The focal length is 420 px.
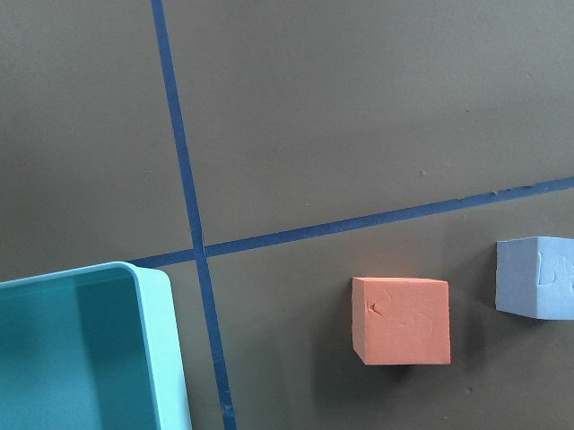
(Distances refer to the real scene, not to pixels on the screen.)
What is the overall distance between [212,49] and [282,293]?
228mm

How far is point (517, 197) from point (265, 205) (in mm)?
225

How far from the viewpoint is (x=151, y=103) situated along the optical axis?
37.3 cm

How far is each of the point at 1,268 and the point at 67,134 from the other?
0.423ft

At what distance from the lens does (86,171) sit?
367 millimetres

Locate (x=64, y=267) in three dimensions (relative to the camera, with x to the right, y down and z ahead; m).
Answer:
(-0.193, 0.043, 0.360)

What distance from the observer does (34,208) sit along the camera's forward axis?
0.36 m

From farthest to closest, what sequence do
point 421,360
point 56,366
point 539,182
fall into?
point 539,182
point 56,366
point 421,360

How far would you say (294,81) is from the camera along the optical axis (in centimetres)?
37.8

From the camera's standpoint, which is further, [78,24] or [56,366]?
[78,24]

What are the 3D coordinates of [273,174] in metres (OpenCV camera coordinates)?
(-0.012, -0.039, 0.371)

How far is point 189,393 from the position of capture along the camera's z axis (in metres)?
0.35

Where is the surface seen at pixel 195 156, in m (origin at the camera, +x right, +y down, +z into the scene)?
(-0.081, -0.054, 0.371)

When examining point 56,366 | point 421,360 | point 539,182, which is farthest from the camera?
point 539,182

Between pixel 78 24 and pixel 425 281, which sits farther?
pixel 78 24

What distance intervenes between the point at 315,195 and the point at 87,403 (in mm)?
261

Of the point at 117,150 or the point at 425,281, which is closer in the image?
the point at 425,281

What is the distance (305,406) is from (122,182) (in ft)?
0.82

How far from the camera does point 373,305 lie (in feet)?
1.00

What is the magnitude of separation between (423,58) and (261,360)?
0.31 meters

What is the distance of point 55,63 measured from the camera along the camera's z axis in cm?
37.4

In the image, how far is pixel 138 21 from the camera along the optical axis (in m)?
0.38

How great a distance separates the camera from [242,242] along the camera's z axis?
0.37m
